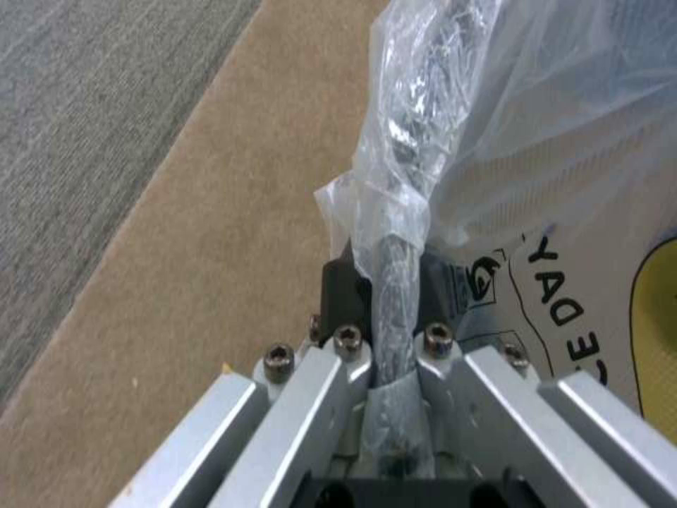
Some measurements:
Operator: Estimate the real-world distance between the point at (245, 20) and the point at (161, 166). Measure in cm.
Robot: 26.4 centimetres
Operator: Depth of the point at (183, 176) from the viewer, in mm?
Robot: 464 millimetres
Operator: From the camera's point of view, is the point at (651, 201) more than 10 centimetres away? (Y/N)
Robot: Y
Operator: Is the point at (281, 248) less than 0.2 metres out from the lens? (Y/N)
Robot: N
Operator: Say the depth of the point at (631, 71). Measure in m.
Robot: 0.175 metres
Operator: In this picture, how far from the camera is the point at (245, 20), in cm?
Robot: 59.7 centimetres
